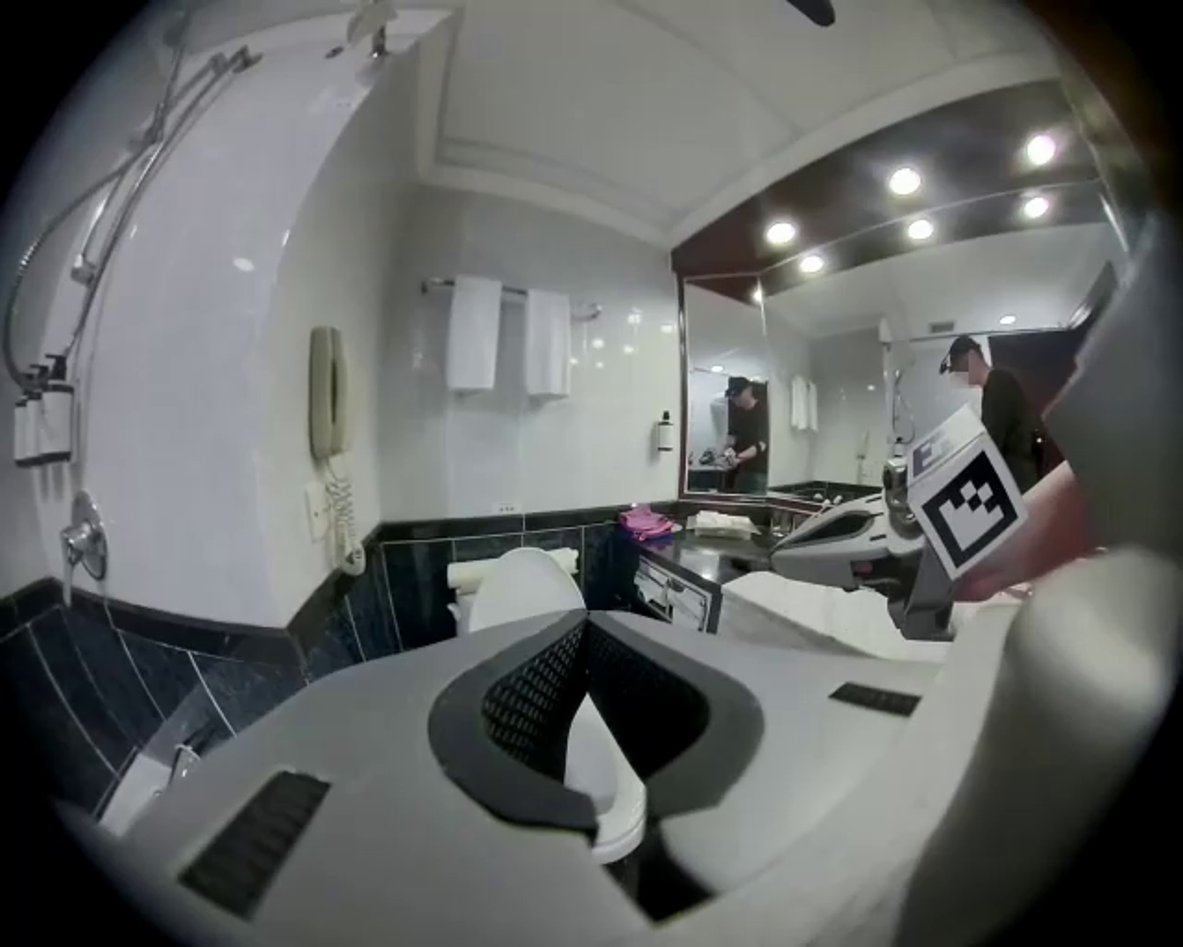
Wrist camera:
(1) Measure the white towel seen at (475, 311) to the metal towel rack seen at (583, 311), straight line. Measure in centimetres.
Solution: Approximately 41.6 cm
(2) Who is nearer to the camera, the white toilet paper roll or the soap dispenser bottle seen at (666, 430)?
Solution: The white toilet paper roll
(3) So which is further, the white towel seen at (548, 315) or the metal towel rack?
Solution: The metal towel rack
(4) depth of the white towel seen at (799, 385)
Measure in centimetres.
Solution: Approximately 117.6 cm
